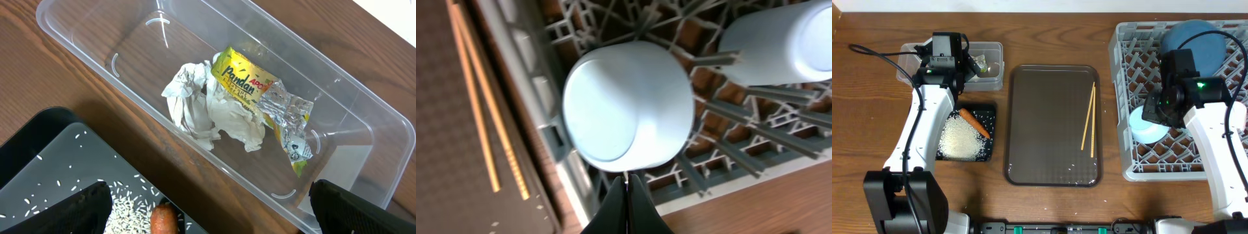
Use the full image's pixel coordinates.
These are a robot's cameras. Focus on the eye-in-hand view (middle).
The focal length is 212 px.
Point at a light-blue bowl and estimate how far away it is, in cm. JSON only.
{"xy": [624, 106], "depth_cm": 14.9}
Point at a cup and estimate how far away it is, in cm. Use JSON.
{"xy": [780, 45], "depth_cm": 15.2}
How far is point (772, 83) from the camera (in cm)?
17.8
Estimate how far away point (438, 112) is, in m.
0.253
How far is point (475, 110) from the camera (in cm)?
25.3
